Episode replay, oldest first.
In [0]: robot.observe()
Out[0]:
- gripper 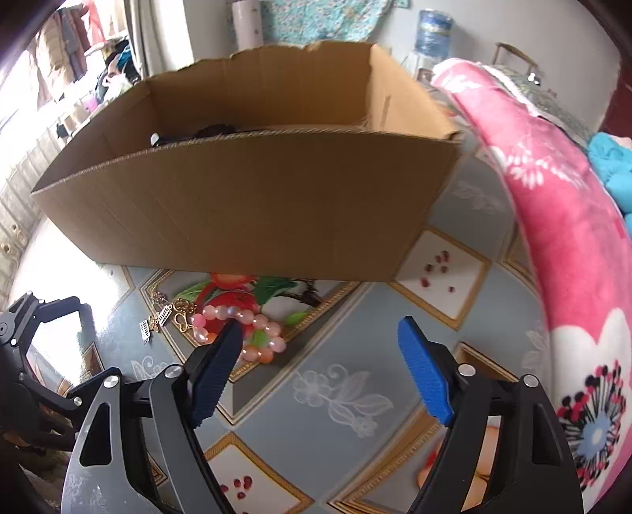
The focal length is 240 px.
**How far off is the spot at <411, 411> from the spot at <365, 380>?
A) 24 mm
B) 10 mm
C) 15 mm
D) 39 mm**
D

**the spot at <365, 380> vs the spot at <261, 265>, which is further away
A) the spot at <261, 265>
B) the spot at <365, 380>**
A

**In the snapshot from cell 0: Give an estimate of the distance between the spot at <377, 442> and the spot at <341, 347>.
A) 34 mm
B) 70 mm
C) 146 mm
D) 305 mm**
B

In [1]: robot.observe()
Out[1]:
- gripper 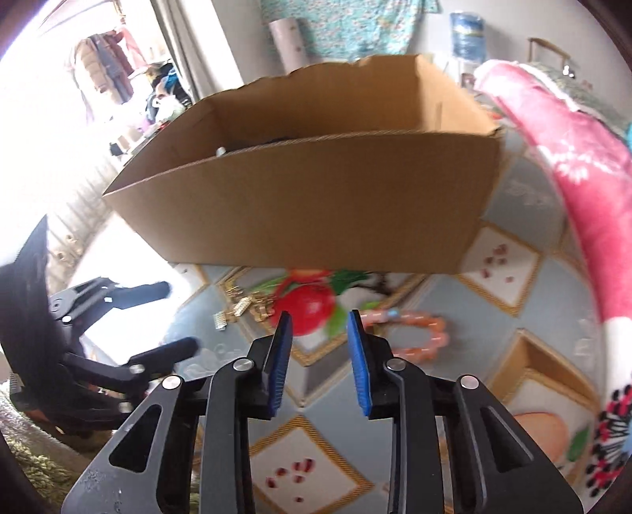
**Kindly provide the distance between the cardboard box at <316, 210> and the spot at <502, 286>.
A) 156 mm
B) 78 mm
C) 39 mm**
A

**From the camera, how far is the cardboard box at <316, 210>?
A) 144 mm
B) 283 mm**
A

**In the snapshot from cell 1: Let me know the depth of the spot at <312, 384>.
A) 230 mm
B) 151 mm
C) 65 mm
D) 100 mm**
B

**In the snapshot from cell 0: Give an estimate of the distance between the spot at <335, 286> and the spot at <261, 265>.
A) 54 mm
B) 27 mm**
A

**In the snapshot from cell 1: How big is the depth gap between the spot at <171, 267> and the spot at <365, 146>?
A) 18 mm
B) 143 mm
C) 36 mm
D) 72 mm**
B

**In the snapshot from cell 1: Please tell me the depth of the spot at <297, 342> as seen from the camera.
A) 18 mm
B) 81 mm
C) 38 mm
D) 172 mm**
D

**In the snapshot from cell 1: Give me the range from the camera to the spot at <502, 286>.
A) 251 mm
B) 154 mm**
B

